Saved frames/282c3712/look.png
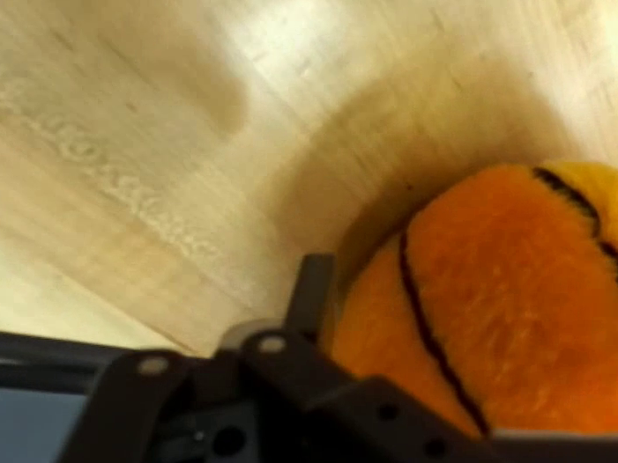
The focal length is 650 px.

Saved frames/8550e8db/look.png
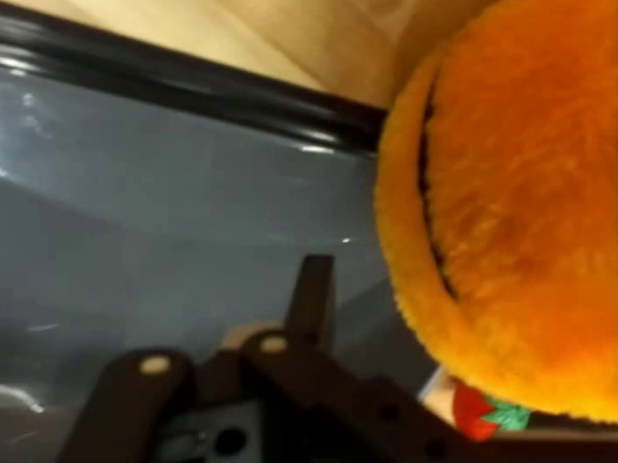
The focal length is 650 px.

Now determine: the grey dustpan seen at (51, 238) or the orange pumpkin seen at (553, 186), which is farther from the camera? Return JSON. {"result": "grey dustpan"}
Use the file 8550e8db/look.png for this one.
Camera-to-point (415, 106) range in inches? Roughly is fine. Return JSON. {"result_in": 6}
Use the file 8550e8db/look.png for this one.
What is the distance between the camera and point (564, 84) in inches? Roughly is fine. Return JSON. {"result_in": 5}
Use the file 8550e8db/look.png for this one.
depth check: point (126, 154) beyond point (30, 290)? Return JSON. {"result": false}
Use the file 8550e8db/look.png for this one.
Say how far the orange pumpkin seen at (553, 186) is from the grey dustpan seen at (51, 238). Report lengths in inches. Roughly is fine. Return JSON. {"result_in": 7}
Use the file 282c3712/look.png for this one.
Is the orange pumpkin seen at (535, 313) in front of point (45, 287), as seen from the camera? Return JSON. {"result": true}
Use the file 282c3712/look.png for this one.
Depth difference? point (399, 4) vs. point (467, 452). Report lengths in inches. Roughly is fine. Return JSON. {"result_in": 3}
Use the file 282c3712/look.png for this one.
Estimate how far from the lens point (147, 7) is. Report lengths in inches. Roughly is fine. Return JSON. {"result_in": 6}
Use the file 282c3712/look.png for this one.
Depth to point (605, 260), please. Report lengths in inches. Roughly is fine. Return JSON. {"result_in": 6}
